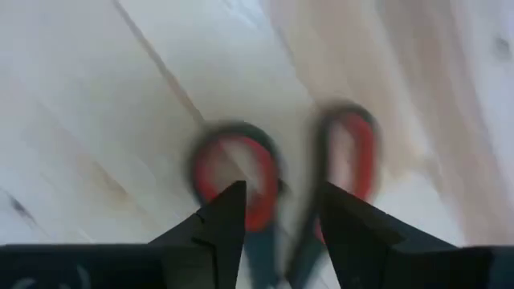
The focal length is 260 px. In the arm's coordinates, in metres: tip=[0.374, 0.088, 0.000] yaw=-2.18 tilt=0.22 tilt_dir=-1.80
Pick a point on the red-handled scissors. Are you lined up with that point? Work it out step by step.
Red-handled scissors: pixel (237, 173)
Where the gripper would land: (277, 181)
Offset right in the image ≈ -0.018 m
Offset up in the image ≈ 0.005 m
Image right, in the arm's axes = (cos(yaw), sin(yaw)) = (cos(-2.18), sin(-2.18)) = (-0.572, -0.820)
Image up, in the arm's axes = (-sin(yaw), cos(yaw)) = (0.820, -0.572)
Move = offset right × image right + offset up × image up = -0.018 × (-0.572, -0.820) + 0.005 × (0.820, -0.572) = (0.014, 0.012) m
Target = tip + move = (0.374, 0.088) + (0.014, 0.012) = (0.388, 0.100) m
Distance to move = √(0.014² + 0.012²) = 0.018 m
Lined up (within 0.02 m)? 0.018 < 0.02, so yes
